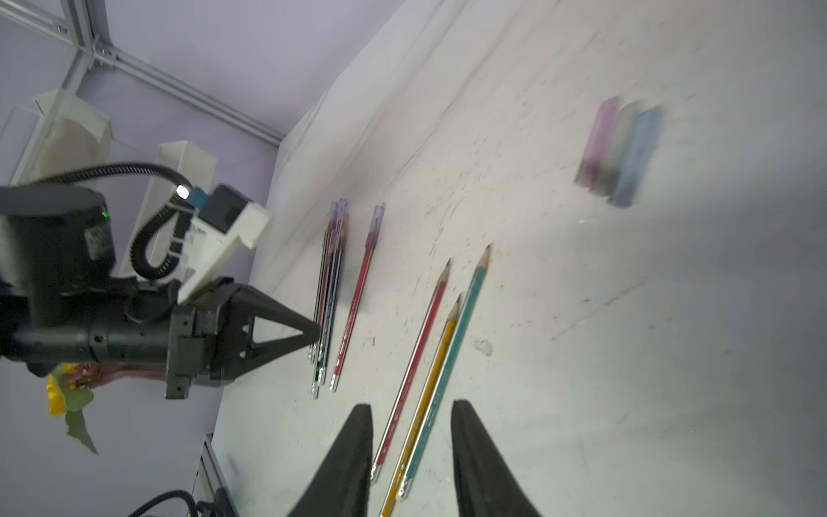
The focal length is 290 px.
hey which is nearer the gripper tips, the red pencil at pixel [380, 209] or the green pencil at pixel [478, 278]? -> the green pencil
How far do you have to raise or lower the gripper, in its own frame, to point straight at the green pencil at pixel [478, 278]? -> down: 0.021 metres
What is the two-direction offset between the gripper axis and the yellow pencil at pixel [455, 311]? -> right: 0.034 metres; down: 0.046 metres
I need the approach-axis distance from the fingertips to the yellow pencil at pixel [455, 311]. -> 0.114 metres
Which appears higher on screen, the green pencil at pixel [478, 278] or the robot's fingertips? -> the green pencil at pixel [478, 278]
